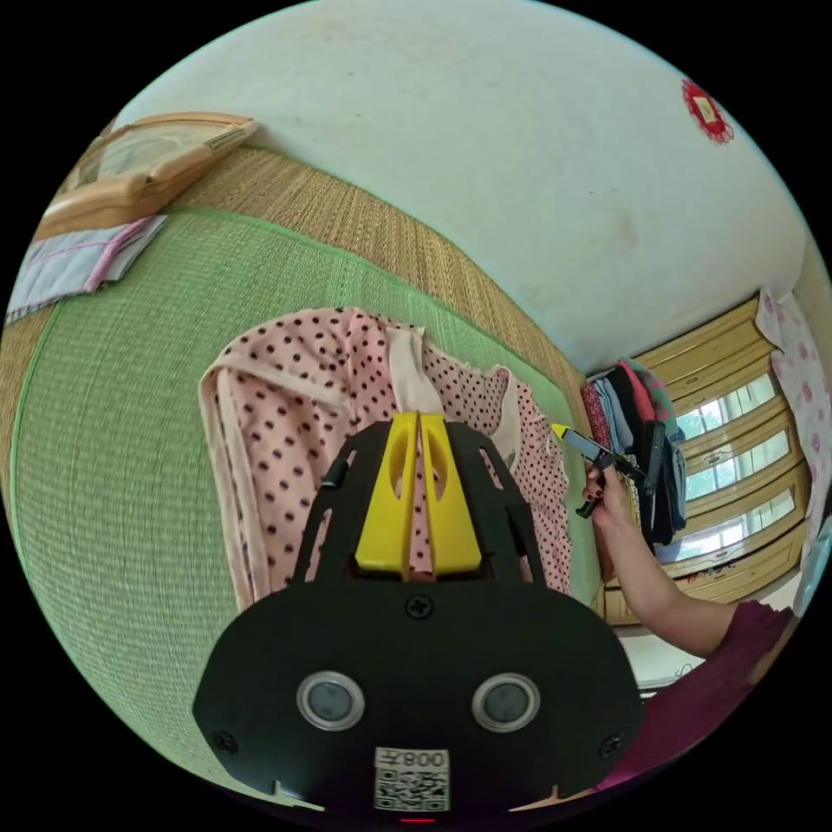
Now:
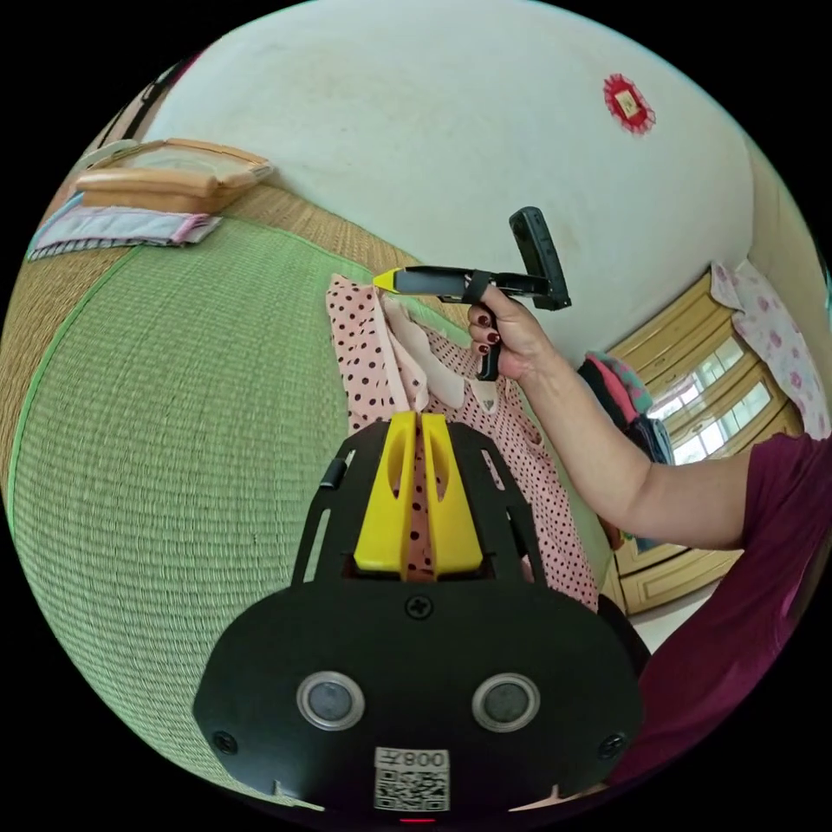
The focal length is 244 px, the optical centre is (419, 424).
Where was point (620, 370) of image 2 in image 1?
[651, 385]
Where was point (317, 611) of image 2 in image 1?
on the gripper
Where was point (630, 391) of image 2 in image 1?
[657, 410]
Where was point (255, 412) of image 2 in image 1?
[213, 562]
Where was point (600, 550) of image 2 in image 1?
[591, 585]
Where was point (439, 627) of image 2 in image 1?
on the gripper
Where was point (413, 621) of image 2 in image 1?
on the gripper
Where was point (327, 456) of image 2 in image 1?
hidden
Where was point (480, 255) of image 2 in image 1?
[521, 237]
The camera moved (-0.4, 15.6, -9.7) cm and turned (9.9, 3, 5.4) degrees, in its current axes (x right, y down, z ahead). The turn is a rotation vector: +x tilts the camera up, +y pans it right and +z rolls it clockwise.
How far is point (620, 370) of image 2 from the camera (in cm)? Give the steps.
Match in image 1: (651, 385)
Lens distortion: too large to triangulate
Estimated depth ≈ 109.9 cm
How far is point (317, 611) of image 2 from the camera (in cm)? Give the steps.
Match in image 1: it moves with the camera, so can't triangulate
Estimated depth ≈ 4.5 cm
